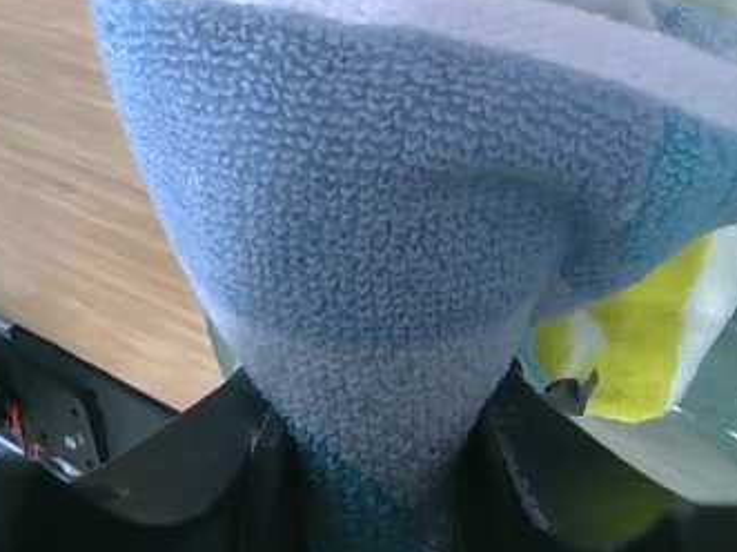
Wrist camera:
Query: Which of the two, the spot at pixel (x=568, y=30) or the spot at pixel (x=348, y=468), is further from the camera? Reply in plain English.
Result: The spot at pixel (x=348, y=468) is the farther one.
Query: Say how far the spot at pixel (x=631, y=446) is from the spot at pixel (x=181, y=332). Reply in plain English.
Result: About 21 centimeters, straight-line.
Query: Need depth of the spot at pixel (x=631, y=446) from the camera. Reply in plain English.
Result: Its depth is about 28 centimeters.
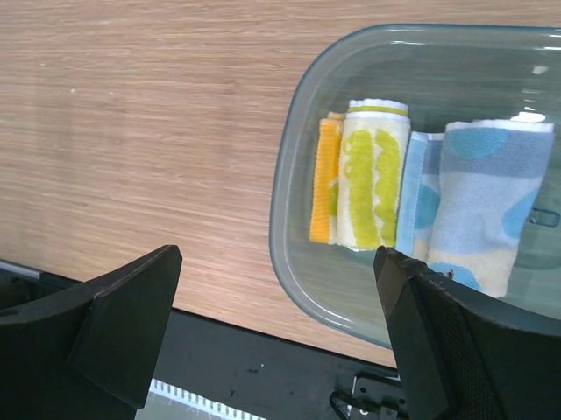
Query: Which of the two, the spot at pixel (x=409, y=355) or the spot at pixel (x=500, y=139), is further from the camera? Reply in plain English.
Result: The spot at pixel (x=500, y=139) is the farther one.
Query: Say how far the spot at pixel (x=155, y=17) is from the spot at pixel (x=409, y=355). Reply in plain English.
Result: About 44 centimeters, straight-line.
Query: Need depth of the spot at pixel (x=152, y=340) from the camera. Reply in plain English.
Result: Its depth is about 12 centimeters.
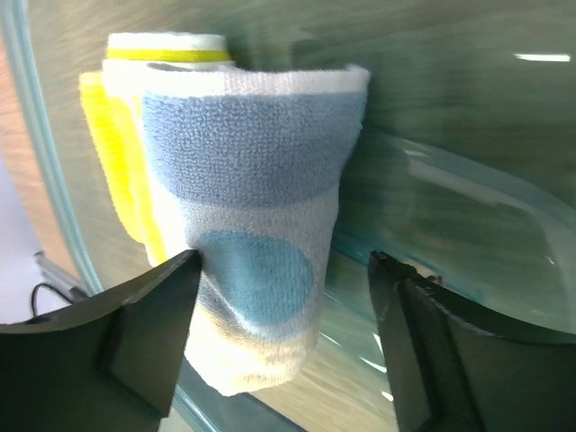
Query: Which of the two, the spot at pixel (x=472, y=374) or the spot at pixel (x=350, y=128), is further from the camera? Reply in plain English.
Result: The spot at pixel (x=350, y=128) is the farther one.
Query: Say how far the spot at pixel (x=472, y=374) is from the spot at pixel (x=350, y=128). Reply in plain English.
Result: About 8 centimeters, straight-line.
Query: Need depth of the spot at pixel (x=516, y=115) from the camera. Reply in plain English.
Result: Its depth is about 11 centimeters.
